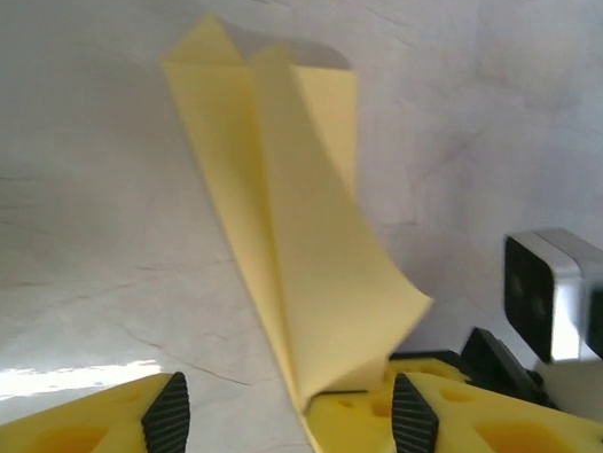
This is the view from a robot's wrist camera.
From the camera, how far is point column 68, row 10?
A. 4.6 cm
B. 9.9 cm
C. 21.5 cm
B. 9.9 cm
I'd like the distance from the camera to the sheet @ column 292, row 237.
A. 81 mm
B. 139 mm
B. 139 mm
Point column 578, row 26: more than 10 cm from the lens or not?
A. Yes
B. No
A. Yes
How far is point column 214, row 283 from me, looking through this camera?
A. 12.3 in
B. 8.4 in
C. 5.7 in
C. 5.7 in
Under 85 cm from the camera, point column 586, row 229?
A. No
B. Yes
B. Yes
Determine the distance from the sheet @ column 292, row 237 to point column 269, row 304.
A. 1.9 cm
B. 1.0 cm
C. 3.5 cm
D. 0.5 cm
C. 3.5 cm
